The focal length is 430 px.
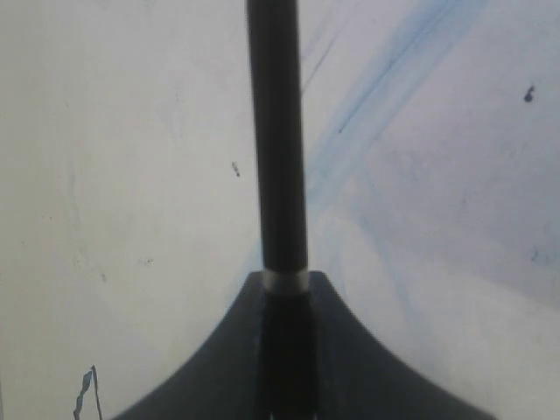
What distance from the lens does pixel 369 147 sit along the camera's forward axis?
0.449ft

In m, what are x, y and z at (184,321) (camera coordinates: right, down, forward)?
(-0.050, 0.069, 0.228)

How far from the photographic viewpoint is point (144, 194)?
0.241 m

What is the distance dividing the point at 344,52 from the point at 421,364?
101 millimetres

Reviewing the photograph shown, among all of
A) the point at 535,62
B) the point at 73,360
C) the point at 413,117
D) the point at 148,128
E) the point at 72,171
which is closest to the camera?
the point at 535,62

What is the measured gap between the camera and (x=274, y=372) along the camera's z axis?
7.4 centimetres

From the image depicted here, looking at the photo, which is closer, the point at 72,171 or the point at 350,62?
the point at 350,62

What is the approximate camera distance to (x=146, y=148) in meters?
0.233

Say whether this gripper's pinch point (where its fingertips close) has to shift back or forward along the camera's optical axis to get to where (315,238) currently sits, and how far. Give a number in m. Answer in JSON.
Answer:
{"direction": "forward", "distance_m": 0.037}

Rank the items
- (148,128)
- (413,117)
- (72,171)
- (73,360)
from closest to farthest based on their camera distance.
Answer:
(413,117), (148,128), (72,171), (73,360)

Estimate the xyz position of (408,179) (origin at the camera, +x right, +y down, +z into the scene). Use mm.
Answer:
(39, -3, 129)

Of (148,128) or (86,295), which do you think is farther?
(86,295)

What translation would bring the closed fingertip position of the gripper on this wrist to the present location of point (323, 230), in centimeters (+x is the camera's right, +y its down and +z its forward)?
(1.4, -2.0, 3.4)

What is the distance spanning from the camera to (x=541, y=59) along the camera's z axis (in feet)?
0.335

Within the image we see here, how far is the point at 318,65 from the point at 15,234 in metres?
0.404

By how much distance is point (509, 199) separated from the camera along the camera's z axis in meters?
0.110

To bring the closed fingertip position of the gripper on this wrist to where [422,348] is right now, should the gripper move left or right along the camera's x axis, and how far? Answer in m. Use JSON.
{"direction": "right", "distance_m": 0.042}

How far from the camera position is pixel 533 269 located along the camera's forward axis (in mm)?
109

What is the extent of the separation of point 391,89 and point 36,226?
35.6 centimetres

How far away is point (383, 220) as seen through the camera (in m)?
0.136

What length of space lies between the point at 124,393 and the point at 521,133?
0.289m

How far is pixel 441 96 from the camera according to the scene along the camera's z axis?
0.391 ft

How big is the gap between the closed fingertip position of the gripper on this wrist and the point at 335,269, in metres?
0.038

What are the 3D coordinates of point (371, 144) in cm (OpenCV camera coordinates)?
(2.9, -1.5, 13.6)

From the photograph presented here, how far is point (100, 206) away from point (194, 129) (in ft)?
0.391

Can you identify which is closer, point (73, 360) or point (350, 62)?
point (350, 62)
